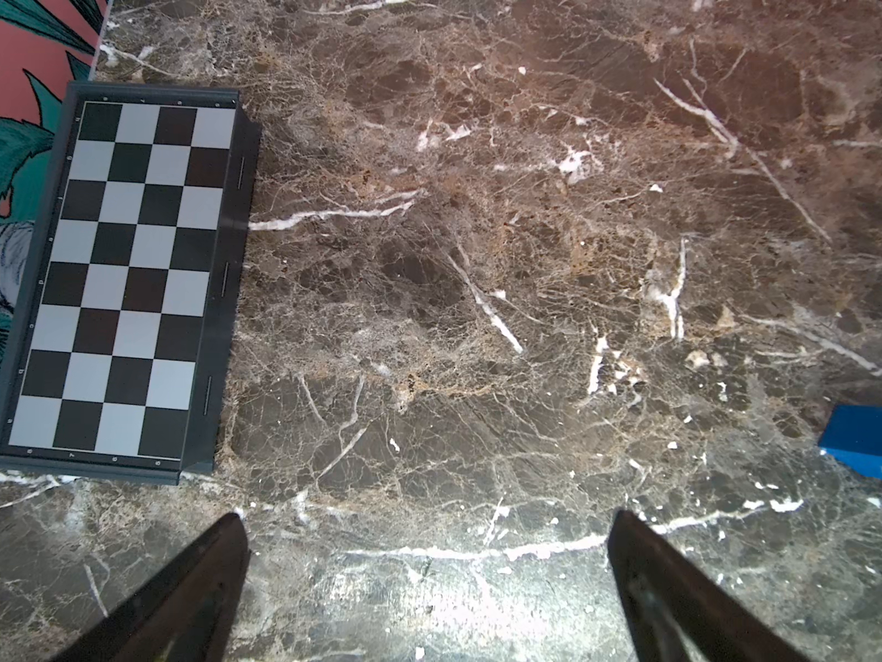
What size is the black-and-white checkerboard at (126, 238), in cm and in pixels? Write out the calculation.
Actual span ≈ 22.0 cm
Opposite edges: (93, 452), (148, 104)
Apparent span = √((148 − 93)² + (452 − 104)²) = 352 px
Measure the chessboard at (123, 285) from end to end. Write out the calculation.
Actual span ≈ 24.5 cm
Opposite edges: (94, 475), (154, 88)
Apparent span = √((154 − 94)² + (475 − 88)²) = 392 px
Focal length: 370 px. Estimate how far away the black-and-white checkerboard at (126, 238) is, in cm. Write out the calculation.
Distance from the camera = focal length × actual span ÷ apparent span = 370 × 22.0 ÷ 352 = 23.1 cm
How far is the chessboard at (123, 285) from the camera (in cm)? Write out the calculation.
Distance from the camera = focal length × actual span ÷ apparent span = 370 × 24.5 ÷ 392 = 23.1 cm
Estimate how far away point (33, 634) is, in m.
0.245
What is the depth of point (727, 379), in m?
0.259
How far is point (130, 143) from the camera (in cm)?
25.7
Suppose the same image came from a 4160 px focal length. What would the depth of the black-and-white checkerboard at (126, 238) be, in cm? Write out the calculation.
Distance from the camera = focal length × actual span ÷ apparent span = 4160 × 22.0 ÷ 352 = 260.0 cm
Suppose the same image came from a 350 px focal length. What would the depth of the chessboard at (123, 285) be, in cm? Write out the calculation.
Distance from the camera = focal length × actual span ÷ apparent span = 350 × 24.5 ÷ 392 = 21.9 cm
